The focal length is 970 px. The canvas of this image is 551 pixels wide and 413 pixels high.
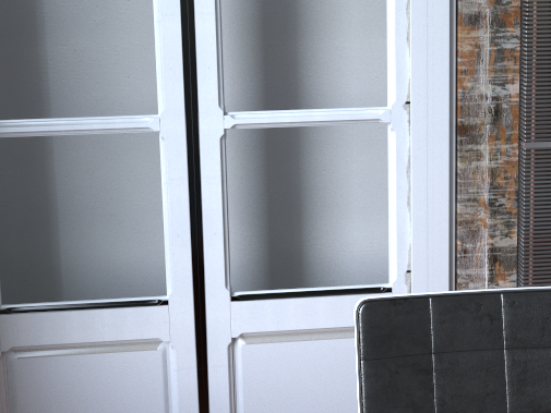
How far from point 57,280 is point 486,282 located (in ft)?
3.86

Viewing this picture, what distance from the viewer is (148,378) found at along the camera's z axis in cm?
248

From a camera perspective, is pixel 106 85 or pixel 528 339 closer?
pixel 528 339

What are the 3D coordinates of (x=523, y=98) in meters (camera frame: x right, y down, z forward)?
(0.60, -0.26, 2.30)

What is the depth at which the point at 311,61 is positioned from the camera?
2.62m

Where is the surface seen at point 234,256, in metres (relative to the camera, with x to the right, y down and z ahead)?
(-0.11, 0.14, 2.76)

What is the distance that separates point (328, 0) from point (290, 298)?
31.6 inches

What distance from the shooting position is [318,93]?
265 centimetres

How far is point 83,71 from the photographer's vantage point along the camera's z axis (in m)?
2.61

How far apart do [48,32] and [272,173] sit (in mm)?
711

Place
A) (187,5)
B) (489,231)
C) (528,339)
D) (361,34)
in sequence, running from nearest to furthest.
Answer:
(528,339) → (187,5) → (489,231) → (361,34)

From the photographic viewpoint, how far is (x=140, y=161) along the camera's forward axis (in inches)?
105

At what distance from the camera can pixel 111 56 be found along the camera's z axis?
260 cm

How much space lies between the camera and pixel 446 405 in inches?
73.3

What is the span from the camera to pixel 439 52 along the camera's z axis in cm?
226

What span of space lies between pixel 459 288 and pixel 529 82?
1.79ft

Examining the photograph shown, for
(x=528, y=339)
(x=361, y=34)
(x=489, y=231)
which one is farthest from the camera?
(x=361, y=34)

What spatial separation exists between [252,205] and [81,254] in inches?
19.2

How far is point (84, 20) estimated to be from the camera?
2.57 metres

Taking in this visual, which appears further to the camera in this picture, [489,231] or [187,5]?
[489,231]

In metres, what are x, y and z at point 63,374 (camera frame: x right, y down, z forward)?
(-0.51, 0.40, 2.46)

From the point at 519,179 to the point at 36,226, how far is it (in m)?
1.31

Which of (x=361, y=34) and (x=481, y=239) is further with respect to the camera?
(x=361, y=34)
